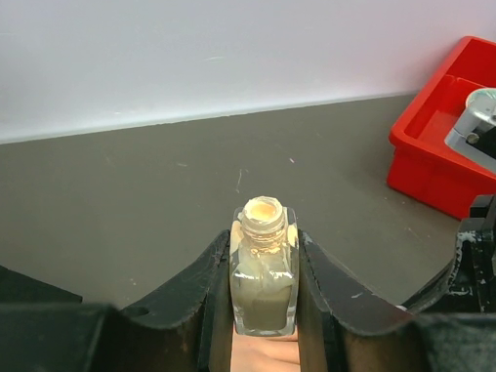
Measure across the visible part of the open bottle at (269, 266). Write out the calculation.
Actual span ~ 2.0 cm
Opposite edges: (229, 266), (299, 266)
Span in pixels = 299 - 229 = 70 px
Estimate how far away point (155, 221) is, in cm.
39.1
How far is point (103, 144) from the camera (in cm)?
47.7
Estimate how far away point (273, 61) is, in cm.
56.5
